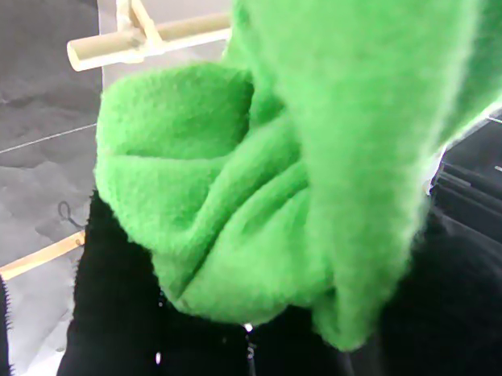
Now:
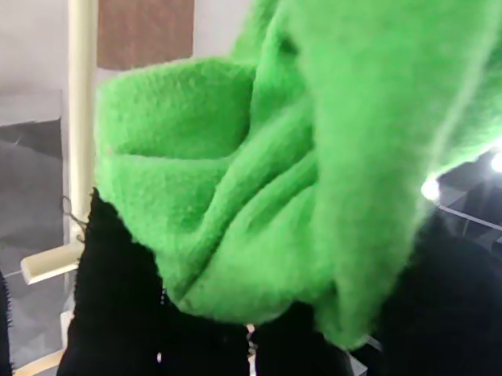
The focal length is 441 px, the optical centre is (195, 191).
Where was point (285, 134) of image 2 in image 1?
moved
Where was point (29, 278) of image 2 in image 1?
[76, 64]
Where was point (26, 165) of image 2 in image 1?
[59, 12]
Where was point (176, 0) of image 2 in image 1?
out of view
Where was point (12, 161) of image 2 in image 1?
[45, 7]
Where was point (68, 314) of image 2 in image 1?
hidden
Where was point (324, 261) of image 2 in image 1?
moved
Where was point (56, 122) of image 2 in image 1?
out of view
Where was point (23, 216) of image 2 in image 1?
[61, 73]
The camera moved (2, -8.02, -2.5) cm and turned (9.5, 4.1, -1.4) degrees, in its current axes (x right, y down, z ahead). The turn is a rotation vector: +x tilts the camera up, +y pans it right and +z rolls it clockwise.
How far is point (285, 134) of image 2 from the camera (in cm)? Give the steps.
In image 1: it moved, so can't triangulate
Depth by eye ≈ 7.8 cm
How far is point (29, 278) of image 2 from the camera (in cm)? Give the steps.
In image 1: (76, 64)
Lens distortion: small
With the camera's turn undone = (76, 64) rotated by (-9.5, -4.1, 1.4) degrees = (48, 135)
Shift in y = 135 - 278 = -143 px
Pixels from centre = 135 - 191 = -56 px
Depth = (focal length × move down - pixels from centre × move ahead) / shift = (441 × (-8.02) - (-56) × (-2.5)) / (-143) = (-3536.82 - 140) / (-143) = -3676.82 / (-143) = 25.7 cm
